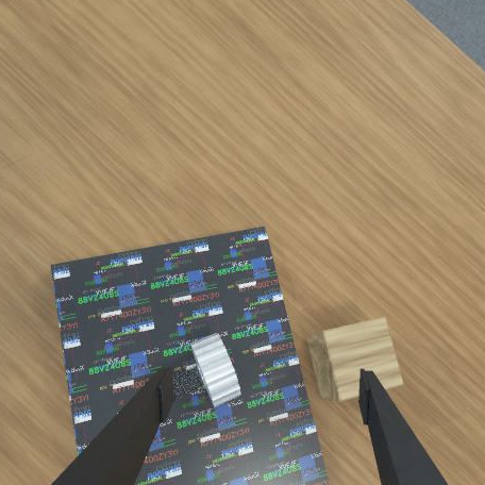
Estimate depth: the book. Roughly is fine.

Approximately 36 cm

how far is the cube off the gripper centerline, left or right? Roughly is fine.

Right by 5 cm

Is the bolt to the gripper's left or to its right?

Left

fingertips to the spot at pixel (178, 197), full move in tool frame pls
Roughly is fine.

Left by 9 cm / up by 4 cm / forward by 24 cm

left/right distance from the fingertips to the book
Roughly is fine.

Left by 10 cm

